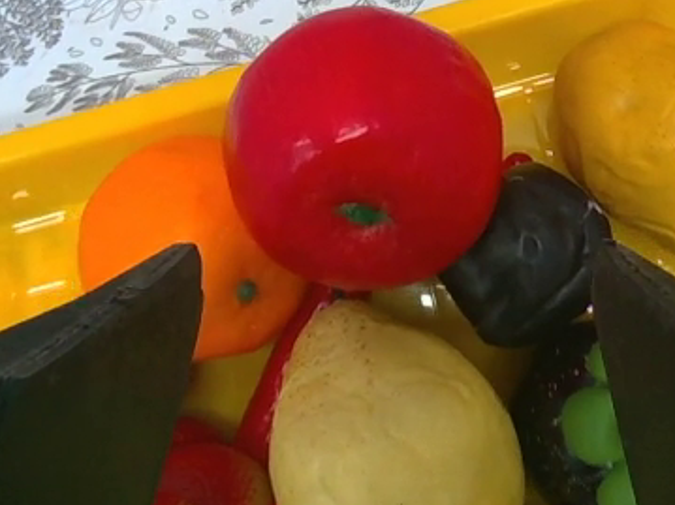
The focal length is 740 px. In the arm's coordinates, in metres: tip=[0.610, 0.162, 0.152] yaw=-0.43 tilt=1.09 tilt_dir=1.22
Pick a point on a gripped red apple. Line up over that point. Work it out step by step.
Gripped red apple: pixel (361, 139)
Going straight down, the gripper lands at: (424, 275)
Offset right in the picture ≈ -0.011 m
Offset up in the picture ≈ 0.029 m
Picture right, in the arm's axes = (cos(yaw), sin(yaw)) = (cos(-0.43), sin(-0.43)) = (0.909, -0.417)
Picture up, in the arm's axes = (-sin(yaw), cos(yaw)) = (0.417, 0.909)
Move = offset right · picture right + offset up · picture up = -0.011 · (0.909, -0.417) + 0.029 · (0.417, 0.909) = (0.002, 0.031) m
Goal = tip + move = (0.610, 0.162) + (0.002, 0.031) = (0.612, 0.193) m
Distance to move = √(0.002² + 0.031²) = 0.031 m
Lined up before moving (within 0.02 m)? 0.031 ≥ 0.02, so no
